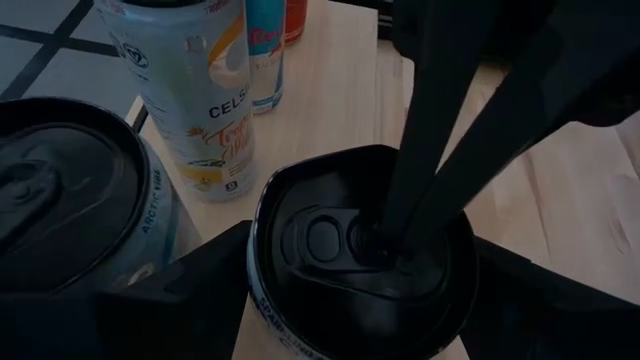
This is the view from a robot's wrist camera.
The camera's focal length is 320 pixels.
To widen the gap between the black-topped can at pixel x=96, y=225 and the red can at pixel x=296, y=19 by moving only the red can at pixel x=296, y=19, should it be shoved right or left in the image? right
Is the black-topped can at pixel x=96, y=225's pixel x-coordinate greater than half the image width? no
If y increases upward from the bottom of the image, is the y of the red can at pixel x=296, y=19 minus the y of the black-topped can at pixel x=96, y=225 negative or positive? positive
